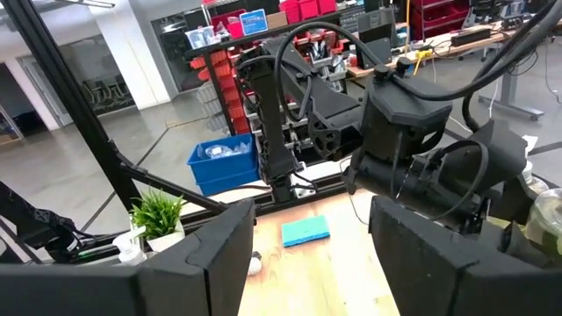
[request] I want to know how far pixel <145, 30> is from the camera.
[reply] 18 ft.
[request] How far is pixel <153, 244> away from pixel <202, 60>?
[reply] 8 ft.
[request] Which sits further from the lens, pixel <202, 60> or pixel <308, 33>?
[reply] Pixel <202, 60>.
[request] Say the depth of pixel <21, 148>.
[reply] 17 ft.
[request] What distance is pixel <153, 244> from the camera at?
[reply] 2 ft.
